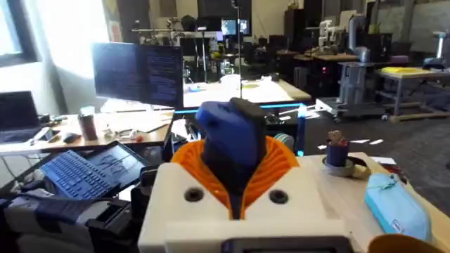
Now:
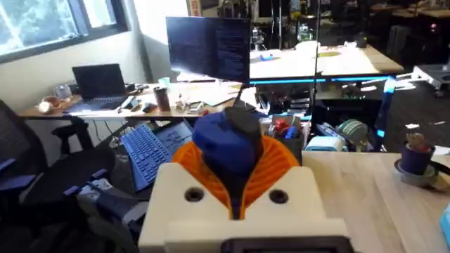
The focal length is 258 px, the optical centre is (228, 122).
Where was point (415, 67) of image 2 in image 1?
[317, 100]
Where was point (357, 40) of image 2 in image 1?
[271, 74]
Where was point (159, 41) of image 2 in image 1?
[76, 74]
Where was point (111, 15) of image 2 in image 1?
[16, 44]
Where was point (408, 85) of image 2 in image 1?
[314, 114]
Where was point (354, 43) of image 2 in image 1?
[270, 77]
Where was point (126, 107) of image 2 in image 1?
[41, 138]
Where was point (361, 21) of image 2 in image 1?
[270, 63]
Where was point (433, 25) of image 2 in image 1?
[324, 68]
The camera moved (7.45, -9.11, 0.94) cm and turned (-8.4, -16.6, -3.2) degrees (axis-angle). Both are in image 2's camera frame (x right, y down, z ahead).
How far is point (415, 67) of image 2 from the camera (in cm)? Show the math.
Match in image 1: (317, 100)
Lens distortion: small
Without the rotation = (317, 100) rotated by (8.4, 16.6, 3.2) degrees = (419, 62)
Disparity in y = 62 - 67 = -5 px, too small to triangulate
Estimated depth: about 428.4 cm
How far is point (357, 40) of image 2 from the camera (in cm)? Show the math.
Match in image 1: (271, 74)
Lens distortion: small
Without the rotation = (271, 74) rotated by (8.4, 16.6, 3.2) degrees = (362, 31)
Disparity in y = 31 - 40 = -9 px, too small to triangulate
Estimated depth: about 295.1 cm
